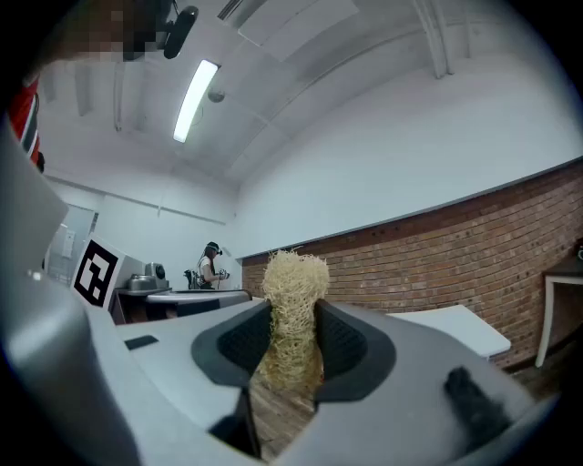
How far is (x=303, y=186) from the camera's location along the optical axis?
161.5 centimetres

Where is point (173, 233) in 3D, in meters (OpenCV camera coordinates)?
(-2.040, -0.002, 1.928)

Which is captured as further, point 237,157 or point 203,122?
point 237,157

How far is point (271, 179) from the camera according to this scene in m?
2.138

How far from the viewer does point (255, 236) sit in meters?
2.138

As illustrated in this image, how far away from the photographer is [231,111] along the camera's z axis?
1.537 meters

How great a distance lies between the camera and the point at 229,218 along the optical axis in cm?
275.7

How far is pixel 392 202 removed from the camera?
921 mm

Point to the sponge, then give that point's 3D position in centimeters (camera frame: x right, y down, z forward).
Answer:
[293,292], at (0.1, 4.5, 9.9)

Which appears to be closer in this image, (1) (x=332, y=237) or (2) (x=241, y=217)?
(1) (x=332, y=237)

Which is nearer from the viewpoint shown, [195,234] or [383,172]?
[383,172]

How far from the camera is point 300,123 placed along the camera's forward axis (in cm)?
179.2

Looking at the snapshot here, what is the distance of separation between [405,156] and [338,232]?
2.962ft

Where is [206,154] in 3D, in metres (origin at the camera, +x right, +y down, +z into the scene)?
(-1.659, -1.529, 2.178)

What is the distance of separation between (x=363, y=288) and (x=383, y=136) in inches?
56.67

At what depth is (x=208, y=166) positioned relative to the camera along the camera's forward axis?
2.446 meters

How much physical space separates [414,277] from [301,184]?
1498 millimetres

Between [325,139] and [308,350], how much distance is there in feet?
6.414
